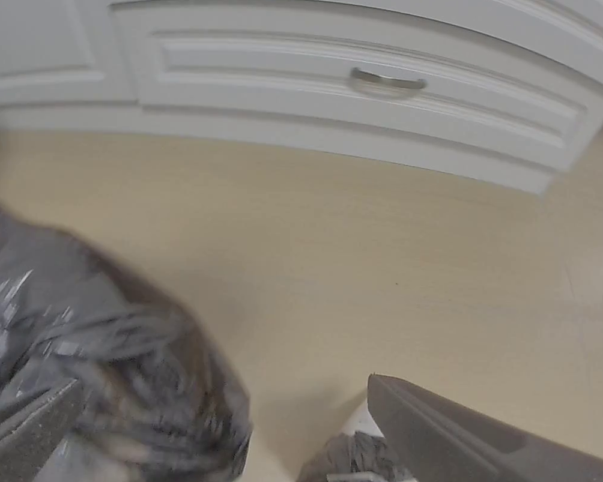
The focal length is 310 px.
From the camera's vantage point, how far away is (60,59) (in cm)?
36.9

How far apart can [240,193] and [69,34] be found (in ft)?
1.267

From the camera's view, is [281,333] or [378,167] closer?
[281,333]

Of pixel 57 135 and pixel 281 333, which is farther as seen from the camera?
pixel 57 135

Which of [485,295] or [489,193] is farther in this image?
[489,193]

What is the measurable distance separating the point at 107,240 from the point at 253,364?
0.279 m

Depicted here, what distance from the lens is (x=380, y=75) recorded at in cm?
41.0

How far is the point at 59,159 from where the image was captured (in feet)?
1.550

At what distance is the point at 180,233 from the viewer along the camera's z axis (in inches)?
16.87

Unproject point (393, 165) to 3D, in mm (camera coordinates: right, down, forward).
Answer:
(170, -134, 565)

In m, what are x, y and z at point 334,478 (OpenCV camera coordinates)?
(0.028, 0.148, 0.173)

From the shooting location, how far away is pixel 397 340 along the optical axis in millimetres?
394

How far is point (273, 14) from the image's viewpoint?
13.54 inches

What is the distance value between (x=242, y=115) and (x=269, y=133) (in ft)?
0.190

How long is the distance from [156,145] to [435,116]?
0.482m

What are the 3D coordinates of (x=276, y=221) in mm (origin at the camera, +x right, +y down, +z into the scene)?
(-36, -28, 464)

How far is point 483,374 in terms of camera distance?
38.5 centimetres

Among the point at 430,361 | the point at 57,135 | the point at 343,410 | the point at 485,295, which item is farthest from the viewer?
the point at 57,135

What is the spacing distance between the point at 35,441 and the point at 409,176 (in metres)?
0.592

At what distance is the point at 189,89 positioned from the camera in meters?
0.442

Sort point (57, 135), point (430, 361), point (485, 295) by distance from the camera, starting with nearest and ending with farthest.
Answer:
point (430, 361), point (485, 295), point (57, 135)

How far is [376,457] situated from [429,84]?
44.9 cm

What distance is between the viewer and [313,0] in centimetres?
32.8
